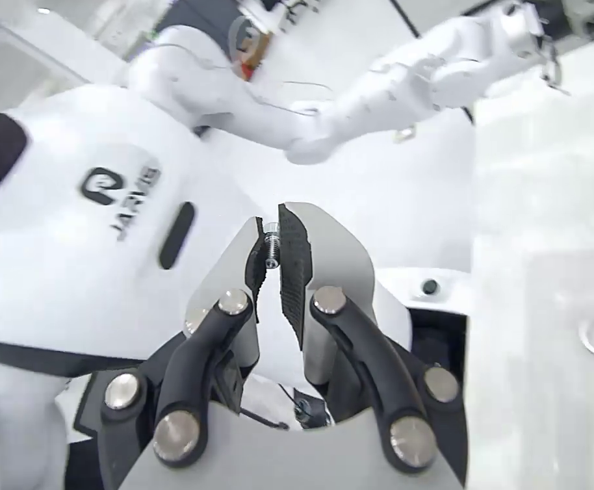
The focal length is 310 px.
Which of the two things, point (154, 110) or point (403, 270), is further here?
point (403, 270)

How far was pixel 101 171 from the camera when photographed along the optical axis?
258mm

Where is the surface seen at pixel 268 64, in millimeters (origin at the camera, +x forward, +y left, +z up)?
(4168, 439, 2488)

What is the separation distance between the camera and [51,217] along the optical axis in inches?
9.50

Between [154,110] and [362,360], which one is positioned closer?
[362,360]

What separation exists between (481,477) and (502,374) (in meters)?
0.125

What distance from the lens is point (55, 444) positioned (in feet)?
0.960

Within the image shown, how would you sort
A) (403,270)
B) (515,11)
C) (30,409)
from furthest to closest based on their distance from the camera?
1. (403,270)
2. (515,11)
3. (30,409)

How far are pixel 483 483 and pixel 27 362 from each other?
0.500 m

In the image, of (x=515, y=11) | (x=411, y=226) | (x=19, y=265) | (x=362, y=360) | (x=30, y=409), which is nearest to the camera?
(x=362, y=360)

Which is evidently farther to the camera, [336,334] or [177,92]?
[177,92]

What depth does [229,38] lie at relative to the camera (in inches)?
142.01

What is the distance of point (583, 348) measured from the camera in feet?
1.160

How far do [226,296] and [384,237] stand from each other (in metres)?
1.522

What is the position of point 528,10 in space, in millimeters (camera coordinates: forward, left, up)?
(309, -255, 257)

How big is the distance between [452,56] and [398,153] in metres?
1.432

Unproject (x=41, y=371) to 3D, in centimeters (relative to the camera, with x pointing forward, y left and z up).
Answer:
(26.9, 22.2, -10.9)

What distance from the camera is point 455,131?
1482mm

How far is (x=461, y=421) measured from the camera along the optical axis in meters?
0.066

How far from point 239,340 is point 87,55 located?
5.296 m

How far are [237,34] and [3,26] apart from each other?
9.036 ft

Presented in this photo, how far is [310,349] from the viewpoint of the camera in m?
0.092

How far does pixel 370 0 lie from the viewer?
267.1 cm
